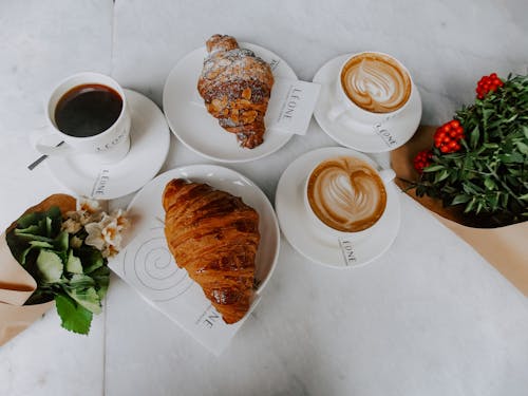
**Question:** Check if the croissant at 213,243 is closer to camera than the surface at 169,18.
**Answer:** Yes

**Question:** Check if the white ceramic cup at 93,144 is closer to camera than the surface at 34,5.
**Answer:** Yes

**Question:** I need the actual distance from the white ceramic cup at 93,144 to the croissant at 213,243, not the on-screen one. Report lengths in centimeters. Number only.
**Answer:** 17.4

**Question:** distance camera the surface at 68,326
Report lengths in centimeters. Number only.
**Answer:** 63.4

